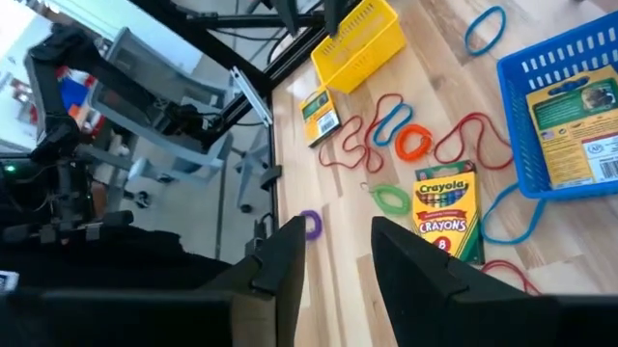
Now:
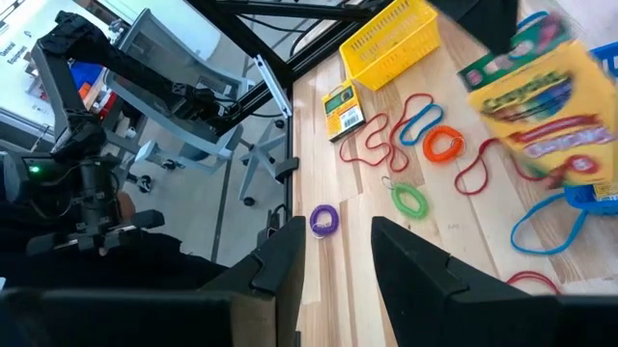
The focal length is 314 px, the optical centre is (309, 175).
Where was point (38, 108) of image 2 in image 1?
[29, 133]
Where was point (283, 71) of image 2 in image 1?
[260, 81]
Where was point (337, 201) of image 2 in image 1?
[319, 206]
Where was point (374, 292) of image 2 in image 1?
[358, 292]
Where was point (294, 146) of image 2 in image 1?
[277, 154]
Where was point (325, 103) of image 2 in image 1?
[303, 109]
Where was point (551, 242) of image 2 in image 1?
[516, 231]
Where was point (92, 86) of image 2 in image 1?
[80, 107]
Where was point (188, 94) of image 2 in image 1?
[171, 111]
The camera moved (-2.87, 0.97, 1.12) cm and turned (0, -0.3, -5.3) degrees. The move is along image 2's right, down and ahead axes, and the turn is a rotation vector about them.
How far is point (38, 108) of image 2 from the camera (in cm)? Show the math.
Same point in image 1: (29, 133)
Lens distortion: small
With the camera's turn undone = (29, 133) rotated by (0, 0.3, 5.3) degrees = (37, 108)
Shift in x = 37 − 38 = -1 px, too small to triangulate
Depth ≈ 460.1 cm
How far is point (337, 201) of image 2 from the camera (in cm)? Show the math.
Same point in image 1: (319, 206)
Lens distortion: small
With the camera's turn undone = (319, 206) rotated by (0, 0.3, 5.3) degrees = (318, 207)
Shift in x = 318 − 337 = -19 px
Pixels from centre = 318 − 309 = 9 px
Depth = (focal length × move right − pixels from centre × move ahead) ÷ shift = (314 × (-2.87) − 9 × 1.12) ÷ (-19) = (-901.18 − 10.08) ÷ (-19) = -911.26 ÷ (-19) = 48.0 cm
